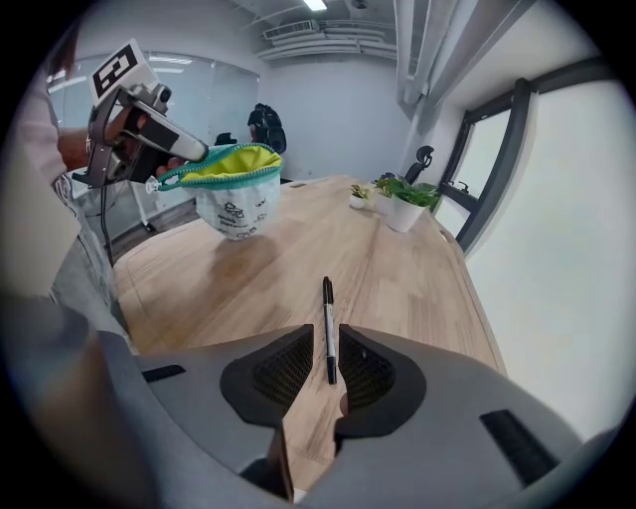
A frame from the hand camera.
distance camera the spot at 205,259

215 mm

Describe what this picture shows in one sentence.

A fisheye view over a gripper's jaws shows a marker-style pen on a wooden table, with a person at the left using another handheld device near an open pouch with a yellow lining, and potted plants further back.

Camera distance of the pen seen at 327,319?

175 mm

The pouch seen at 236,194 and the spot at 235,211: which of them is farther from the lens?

The spot at 235,211

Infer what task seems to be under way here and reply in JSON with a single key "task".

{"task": "picking up a pen, apparently to put it in the open pouch"}

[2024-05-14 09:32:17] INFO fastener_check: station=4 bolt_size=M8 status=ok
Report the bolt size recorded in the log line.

M8

